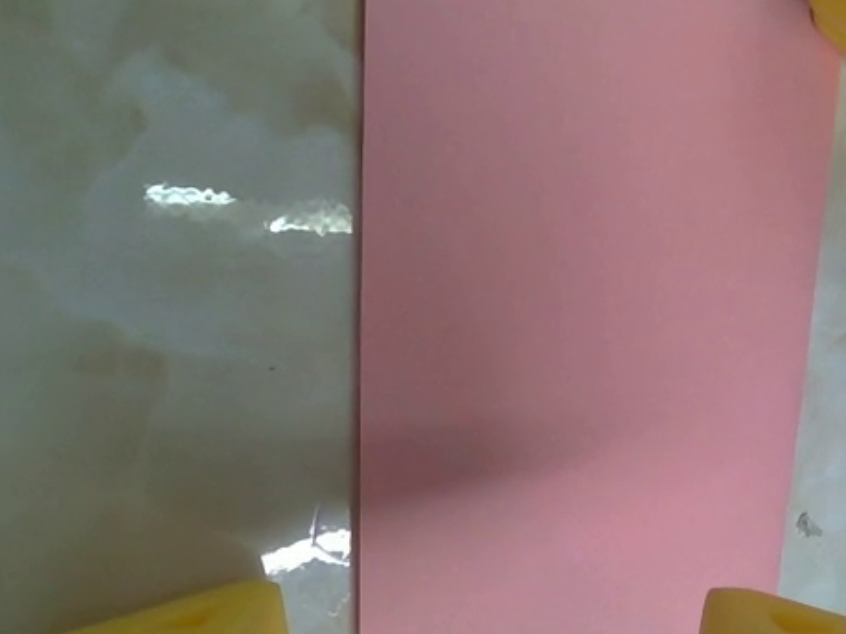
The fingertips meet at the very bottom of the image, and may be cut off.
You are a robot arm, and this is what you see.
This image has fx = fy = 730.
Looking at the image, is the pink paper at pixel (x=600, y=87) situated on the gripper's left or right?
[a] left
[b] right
[b] right
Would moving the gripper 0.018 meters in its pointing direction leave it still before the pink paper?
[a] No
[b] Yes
[b] Yes
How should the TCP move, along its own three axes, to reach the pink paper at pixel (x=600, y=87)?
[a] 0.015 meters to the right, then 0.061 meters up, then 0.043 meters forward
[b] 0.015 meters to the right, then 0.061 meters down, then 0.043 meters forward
[a] 0.015 meters to the right, then 0.061 meters up, then 0.043 meters forward
